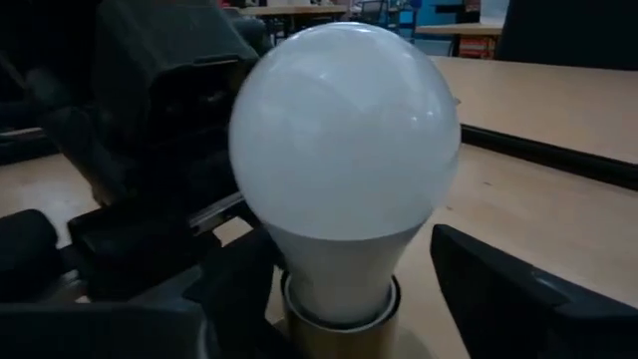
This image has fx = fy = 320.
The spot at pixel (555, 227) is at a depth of 26.6 centimetres.
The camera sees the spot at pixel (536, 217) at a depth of 28.0 centimetres.
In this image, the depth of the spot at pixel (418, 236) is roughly 26.3 centimetres.
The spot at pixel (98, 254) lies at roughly 9.9 centimetres from the camera.
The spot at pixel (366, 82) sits 7.0 centimetres from the camera.
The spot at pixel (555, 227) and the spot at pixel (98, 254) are 31.2 centimetres apart.
